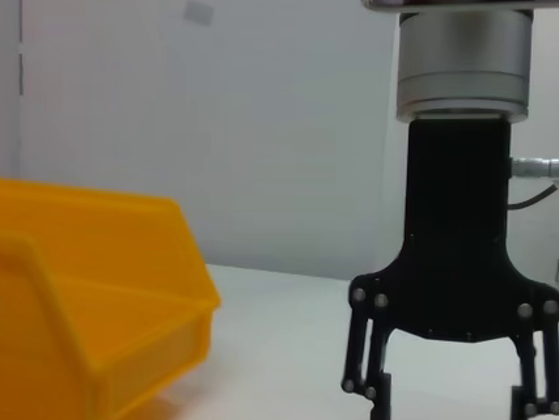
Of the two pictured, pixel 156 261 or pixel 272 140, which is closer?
pixel 156 261

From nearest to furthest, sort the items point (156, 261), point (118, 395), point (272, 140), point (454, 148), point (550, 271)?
point (454, 148), point (118, 395), point (156, 261), point (272, 140), point (550, 271)

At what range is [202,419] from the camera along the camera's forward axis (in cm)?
45.6

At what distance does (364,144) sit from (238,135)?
5.12 inches

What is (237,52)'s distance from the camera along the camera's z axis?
0.819 metres

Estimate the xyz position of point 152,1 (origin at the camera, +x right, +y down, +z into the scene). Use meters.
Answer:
(-0.131, -0.216, 0.826)

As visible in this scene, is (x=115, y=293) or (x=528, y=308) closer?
(x=528, y=308)

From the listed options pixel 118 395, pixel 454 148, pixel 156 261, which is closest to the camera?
pixel 454 148

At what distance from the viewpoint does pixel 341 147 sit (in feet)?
2.684

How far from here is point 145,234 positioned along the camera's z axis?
0.484 m

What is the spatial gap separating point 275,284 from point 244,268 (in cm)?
6.3

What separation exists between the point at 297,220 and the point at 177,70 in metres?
0.202

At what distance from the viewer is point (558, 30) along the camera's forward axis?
7.496 feet

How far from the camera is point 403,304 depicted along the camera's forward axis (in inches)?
13.46

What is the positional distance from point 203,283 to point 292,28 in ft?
1.332

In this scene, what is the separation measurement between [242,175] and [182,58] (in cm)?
13.8

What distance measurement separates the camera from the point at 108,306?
49.5 centimetres

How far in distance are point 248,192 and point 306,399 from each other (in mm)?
375

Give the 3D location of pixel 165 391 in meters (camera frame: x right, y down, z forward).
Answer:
(-0.070, 0.113, 0.490)

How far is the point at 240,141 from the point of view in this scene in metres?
0.831

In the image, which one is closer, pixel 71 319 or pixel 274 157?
pixel 71 319

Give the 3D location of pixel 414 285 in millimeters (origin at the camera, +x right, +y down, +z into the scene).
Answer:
(57, 32, 340)

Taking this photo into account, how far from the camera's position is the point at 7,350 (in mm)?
379
